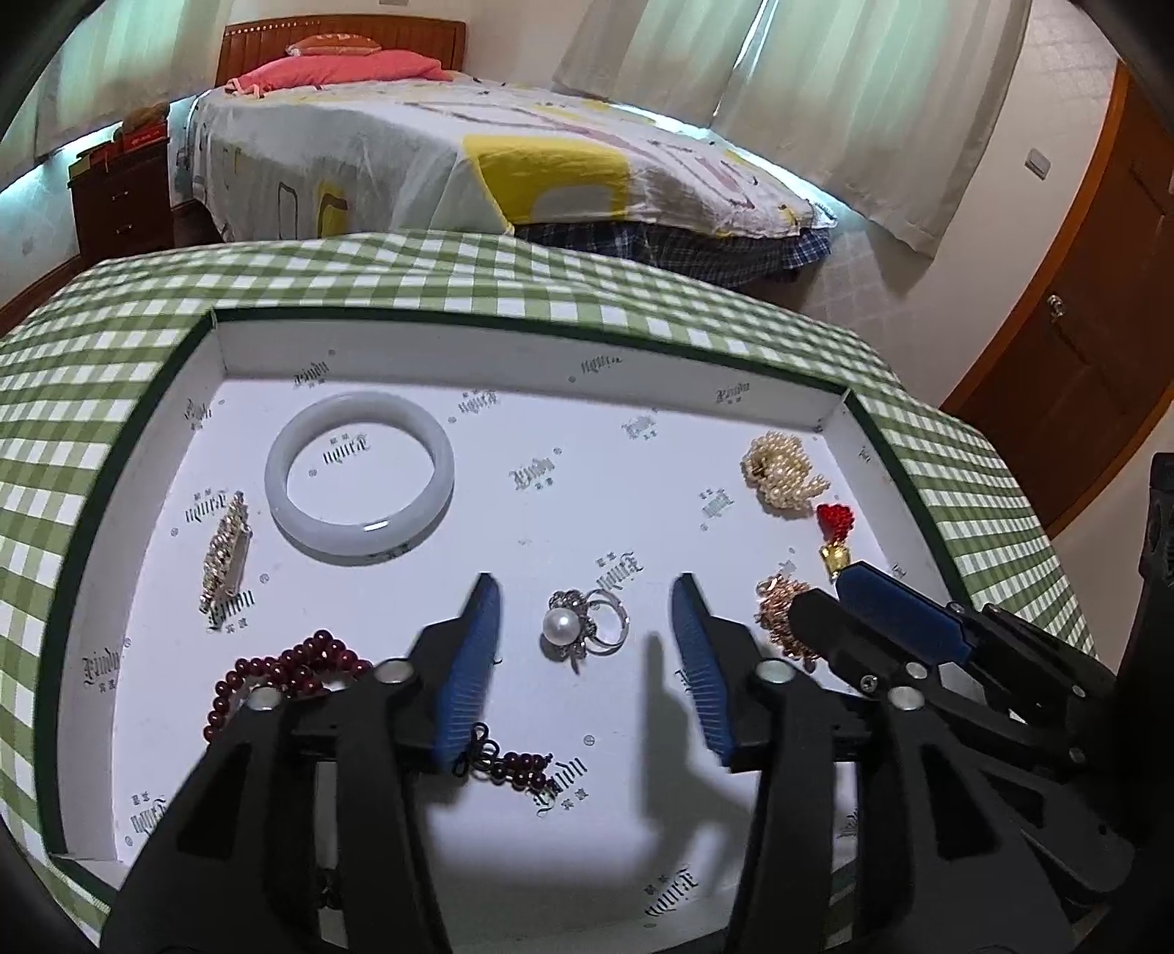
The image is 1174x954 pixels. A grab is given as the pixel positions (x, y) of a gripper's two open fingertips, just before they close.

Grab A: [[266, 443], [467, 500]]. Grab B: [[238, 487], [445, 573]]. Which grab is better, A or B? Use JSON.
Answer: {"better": "A", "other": "slips"}

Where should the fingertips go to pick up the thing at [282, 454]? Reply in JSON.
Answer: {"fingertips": [[242, 493], [475, 449]]}

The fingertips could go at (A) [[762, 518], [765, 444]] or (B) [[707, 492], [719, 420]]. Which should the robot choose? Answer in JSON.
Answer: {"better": "A", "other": "misses"}

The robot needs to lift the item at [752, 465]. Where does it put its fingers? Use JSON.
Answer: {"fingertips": [[737, 422], [818, 546]]}

